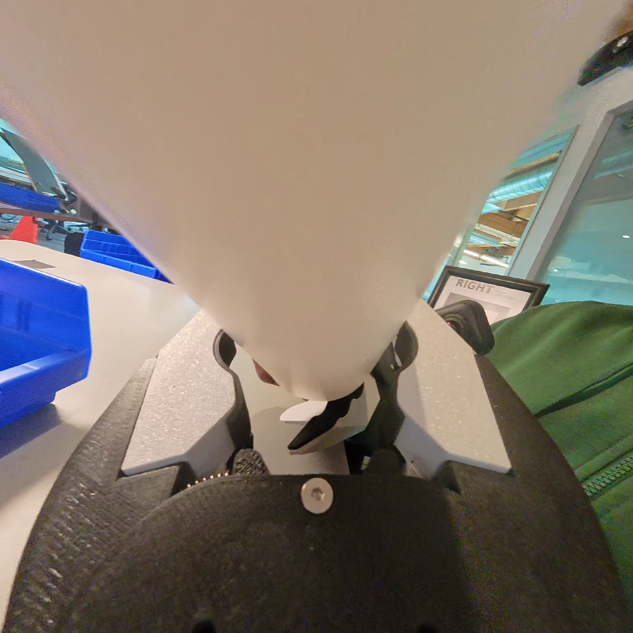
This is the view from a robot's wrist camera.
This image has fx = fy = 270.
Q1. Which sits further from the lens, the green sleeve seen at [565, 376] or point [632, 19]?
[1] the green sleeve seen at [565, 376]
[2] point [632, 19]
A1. 2

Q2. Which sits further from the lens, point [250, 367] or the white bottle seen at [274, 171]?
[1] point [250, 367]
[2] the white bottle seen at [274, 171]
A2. 1

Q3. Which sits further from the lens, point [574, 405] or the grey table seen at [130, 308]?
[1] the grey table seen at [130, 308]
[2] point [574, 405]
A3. 1

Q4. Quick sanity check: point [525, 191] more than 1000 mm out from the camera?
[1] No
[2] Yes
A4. 2

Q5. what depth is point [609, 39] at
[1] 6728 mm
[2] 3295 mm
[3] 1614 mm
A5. 3

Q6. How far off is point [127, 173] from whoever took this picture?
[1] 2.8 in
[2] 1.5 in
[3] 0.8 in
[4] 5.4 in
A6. 2

